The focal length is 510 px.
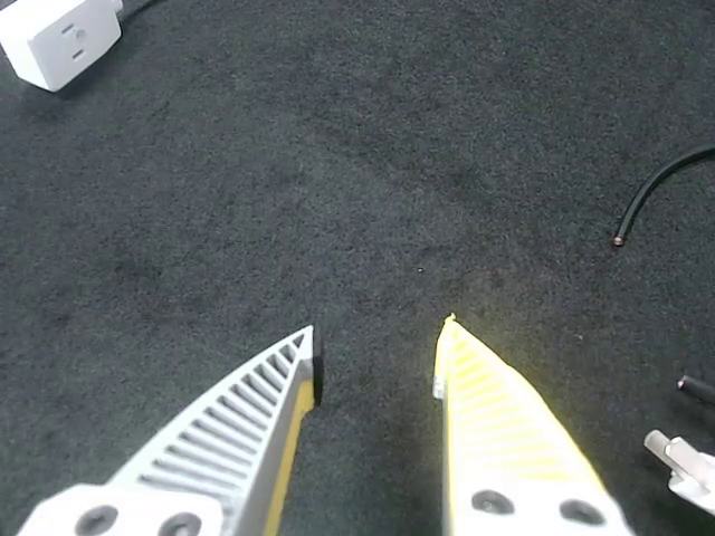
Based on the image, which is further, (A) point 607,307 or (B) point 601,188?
(B) point 601,188

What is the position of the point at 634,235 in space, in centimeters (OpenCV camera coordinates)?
(10.9, -1.0, 19.3)

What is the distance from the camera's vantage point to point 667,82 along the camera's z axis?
9.08 inches

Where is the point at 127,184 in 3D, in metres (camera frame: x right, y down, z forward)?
(-0.085, -0.030, 0.199)

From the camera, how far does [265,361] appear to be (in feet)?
0.37

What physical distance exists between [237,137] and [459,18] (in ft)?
0.42

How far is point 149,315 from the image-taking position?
174 mm

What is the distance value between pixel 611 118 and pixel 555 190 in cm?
4.9

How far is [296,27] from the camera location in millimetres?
245

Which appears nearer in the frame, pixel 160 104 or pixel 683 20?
pixel 160 104

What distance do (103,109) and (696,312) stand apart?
0.24 meters

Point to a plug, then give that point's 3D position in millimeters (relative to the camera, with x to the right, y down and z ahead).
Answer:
(682, 457), at (95, 55, 143)

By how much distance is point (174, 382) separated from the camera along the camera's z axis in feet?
0.54

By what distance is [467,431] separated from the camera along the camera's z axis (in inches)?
3.73

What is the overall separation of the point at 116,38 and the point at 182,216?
0.326 ft

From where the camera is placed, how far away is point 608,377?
16.7 cm

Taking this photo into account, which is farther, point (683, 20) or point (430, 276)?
point (683, 20)

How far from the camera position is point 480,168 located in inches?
8.14
